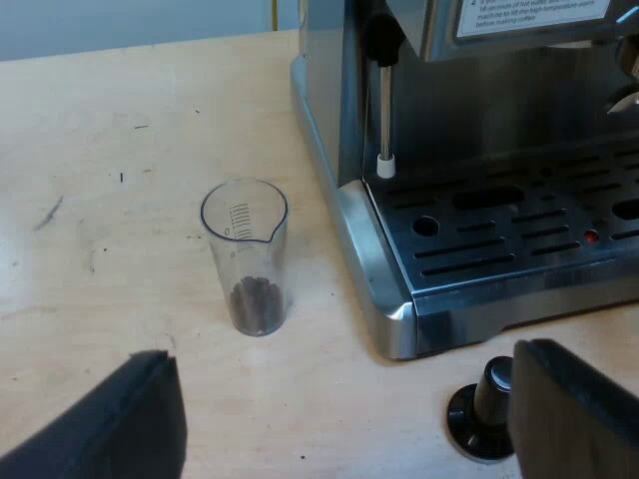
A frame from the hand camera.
The vector from the black-knobbed tamper at x=482, y=409 to the spot at x=416, y=68 has a length of 22 centimeters.
Along the camera's viewing axis, the black-knobbed tamper at x=482, y=409 is 36 centimeters out.
The estimated depth of the spot at x=91, y=20 from the camera is 110 centimeters.
In camera coordinates, the spot at x=262, y=231 has a depth of 39 centimeters.
